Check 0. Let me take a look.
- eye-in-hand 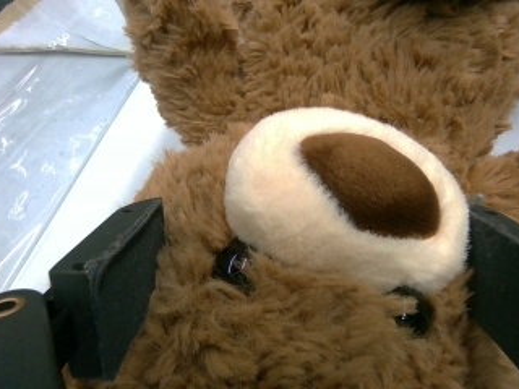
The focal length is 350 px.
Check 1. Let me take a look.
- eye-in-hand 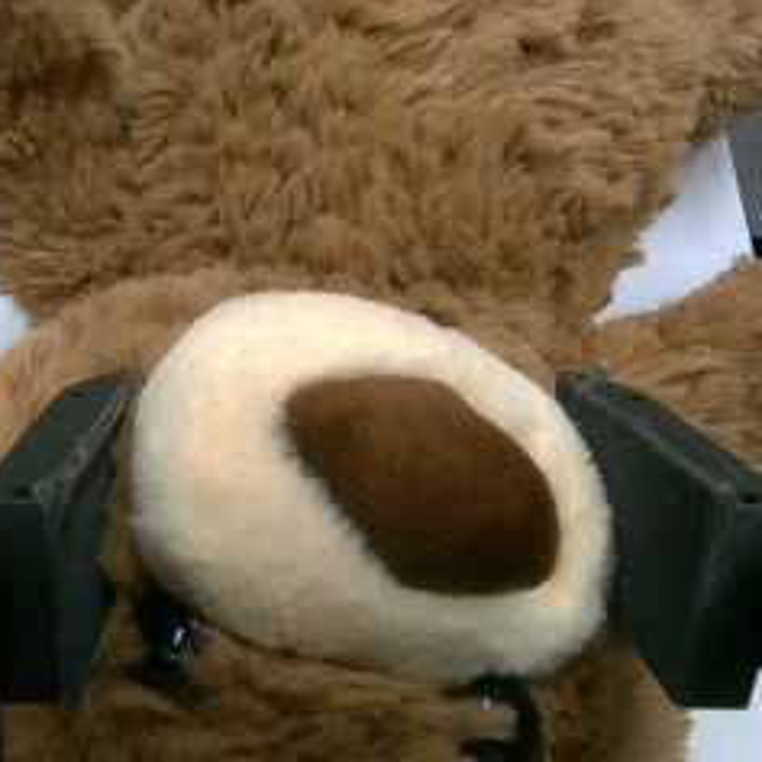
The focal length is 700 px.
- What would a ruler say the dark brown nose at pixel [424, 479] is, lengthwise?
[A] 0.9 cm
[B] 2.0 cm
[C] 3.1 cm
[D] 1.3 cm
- C
